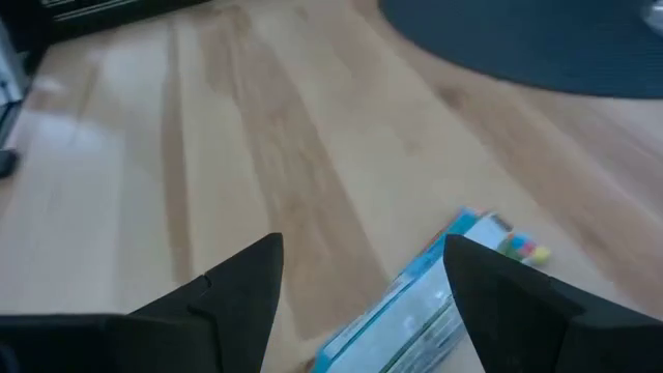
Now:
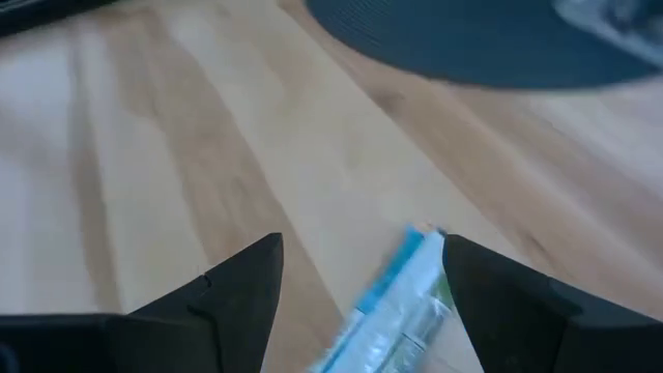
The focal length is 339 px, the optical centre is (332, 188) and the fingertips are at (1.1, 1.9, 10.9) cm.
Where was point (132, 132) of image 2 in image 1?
[214, 108]
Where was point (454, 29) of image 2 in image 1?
[526, 34]
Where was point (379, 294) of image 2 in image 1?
[427, 264]
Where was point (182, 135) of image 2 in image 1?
[258, 113]
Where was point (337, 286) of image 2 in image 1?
[387, 255]
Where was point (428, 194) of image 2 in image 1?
[483, 181]
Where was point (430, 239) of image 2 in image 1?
[482, 220]
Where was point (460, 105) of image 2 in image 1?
[526, 104]
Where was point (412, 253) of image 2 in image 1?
[464, 229]
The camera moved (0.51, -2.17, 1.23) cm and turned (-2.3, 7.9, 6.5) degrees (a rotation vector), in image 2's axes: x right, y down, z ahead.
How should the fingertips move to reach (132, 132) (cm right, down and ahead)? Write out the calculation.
Match in image 1: (214, 108)
Lens distortion: small
Corrected for the turn = (214, 108) rotated by (2.3, -7.9, -6.5) degrees = (147, 106)
Shift in y = 106 - 132 = -26 px
Pixels from centre = 106 - 188 = -82 px
Depth = (focal length × move down - pixels from centre × move ahead) / shift = (339 × (-2.17) - (-82) × 1.23) / (-26) = (-735.63 - (-100.86)) / (-26) = -634.77 / (-26) = 24.4 cm
Right of the camera ≈ -14.6 cm
Down from the camera ≈ -4.1 cm
From the fingertips = (right, down, depth) - fingertips = (-14.6, -4.1, 24.4) - (1.1, 1.9, 10.9) = (-15.7, -6.0, 13.5) cm
Between the fingers? no
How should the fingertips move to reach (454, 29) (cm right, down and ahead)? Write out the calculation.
Match in image 1: (526, 34)
Lens distortion: small
Corrected for the turn = (526, 34) rotated by (2.3, -7.9, -6.5) degrees = (453, 10)
Shift in y = 10 - 29 = -19 px
Pixels from centre = 10 - 188 = -178 px
Depth = (focal length × move down - pixels from centre × move ahead) / shift = (339 × (-2.17) - (-178) × 1.23) / (-19) = (-735.63 - (-218.94)) / (-19) = -516.69 / (-19) = 27.2 cm
Right of the camera = (x - centre x) × depth / focal length = (454 - 332) × 27.2 / 339 = 9.8 cm
Down from the camera = (y - centre y) × depth / focal length = (29 - 188) × 27.2 / 339 = -12.8 cm
From the fingertips = (right, down, depth) - fingertips = (9.8, -12.8, 27.2) - (1.1, 1.9, 10.9) = (8.7, -14.7, 16.3) cm
Between the fingers? no
